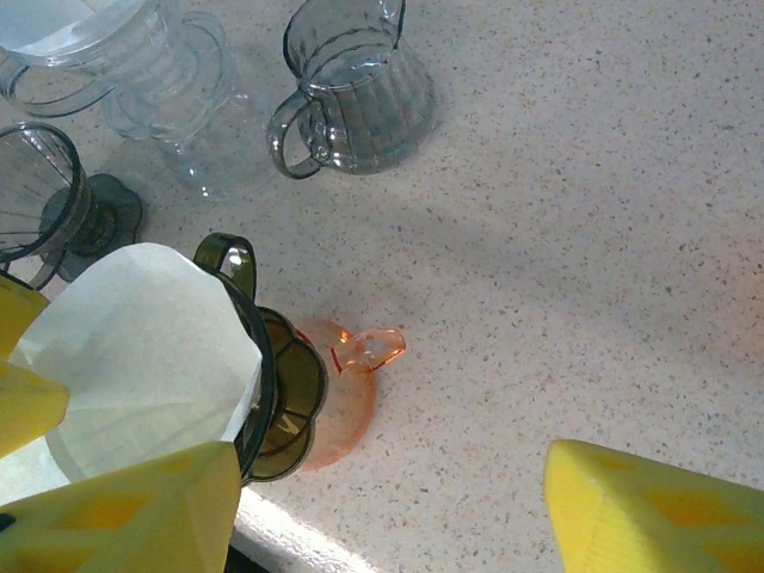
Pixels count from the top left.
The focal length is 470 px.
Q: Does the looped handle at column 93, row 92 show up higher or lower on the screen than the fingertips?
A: higher
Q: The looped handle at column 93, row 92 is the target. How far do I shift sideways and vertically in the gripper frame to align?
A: left 16.4 cm / up 5.8 cm
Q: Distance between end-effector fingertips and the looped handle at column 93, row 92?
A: 27.4 cm
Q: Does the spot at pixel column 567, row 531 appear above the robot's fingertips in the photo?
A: no
